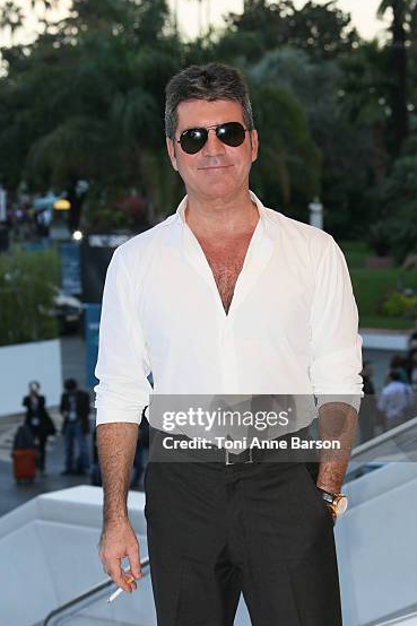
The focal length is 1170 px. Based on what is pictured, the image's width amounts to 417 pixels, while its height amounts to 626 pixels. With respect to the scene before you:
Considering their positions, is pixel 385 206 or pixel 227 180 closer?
pixel 227 180

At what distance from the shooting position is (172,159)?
3.01 metres

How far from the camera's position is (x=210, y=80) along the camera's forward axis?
2834mm

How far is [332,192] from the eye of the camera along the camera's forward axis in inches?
2018

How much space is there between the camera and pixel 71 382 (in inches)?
689

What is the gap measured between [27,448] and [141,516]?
1211 centimetres

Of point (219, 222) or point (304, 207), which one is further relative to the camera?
point (304, 207)

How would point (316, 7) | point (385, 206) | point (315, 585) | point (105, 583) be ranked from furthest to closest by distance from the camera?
1. point (316, 7)
2. point (385, 206)
3. point (105, 583)
4. point (315, 585)

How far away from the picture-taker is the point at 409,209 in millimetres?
35501

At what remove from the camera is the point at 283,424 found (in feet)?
9.45

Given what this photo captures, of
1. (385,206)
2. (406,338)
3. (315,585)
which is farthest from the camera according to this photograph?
(385,206)

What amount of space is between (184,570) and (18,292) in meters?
21.5

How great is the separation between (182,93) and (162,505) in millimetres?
1008

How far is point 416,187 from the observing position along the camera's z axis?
118ft

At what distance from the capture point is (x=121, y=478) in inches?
110

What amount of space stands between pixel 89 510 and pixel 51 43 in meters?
62.1

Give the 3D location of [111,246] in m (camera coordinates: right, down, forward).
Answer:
(-2.22, -1.51, 26.82)

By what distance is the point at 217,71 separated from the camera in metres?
2.83

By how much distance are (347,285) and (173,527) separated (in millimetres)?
723

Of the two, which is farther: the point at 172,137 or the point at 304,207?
the point at 304,207

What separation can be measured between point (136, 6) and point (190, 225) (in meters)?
40.3

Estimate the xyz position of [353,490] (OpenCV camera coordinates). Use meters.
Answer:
(0.72, 0.88, 5.82)

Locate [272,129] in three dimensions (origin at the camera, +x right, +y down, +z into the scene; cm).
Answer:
(192, -548, 3504)
